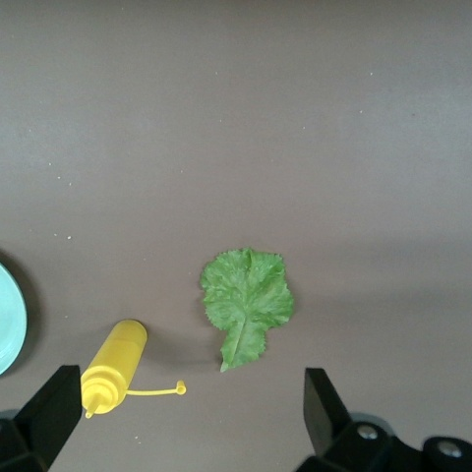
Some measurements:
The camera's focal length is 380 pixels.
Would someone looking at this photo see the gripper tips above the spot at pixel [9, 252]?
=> no
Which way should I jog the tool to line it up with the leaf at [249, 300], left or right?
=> right
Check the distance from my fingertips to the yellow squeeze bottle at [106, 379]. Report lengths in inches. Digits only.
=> 9.4
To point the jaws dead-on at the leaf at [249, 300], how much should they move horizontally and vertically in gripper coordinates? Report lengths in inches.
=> 2.0 to the right, then 2.4 down
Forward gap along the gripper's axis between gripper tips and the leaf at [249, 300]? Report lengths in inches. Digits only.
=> 12.8
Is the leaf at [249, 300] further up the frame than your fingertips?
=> yes
